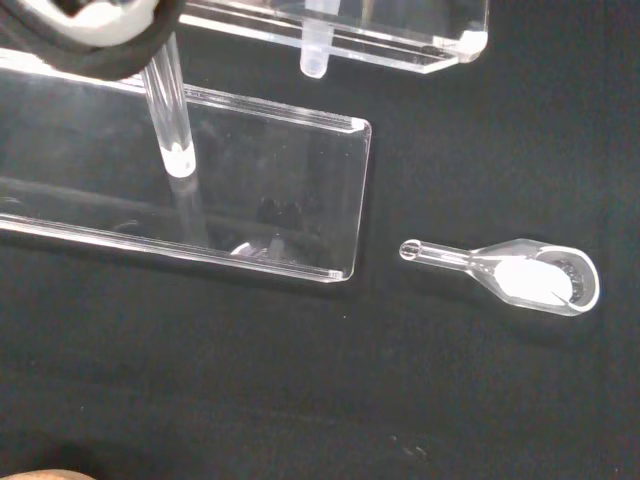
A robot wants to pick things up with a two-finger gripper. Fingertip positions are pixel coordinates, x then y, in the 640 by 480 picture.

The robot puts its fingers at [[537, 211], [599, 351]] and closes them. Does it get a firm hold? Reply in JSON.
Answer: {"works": true}

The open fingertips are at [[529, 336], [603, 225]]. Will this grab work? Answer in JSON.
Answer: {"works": false, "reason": "slips"}

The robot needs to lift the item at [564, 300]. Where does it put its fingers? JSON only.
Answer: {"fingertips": [[527, 331], [533, 214]]}

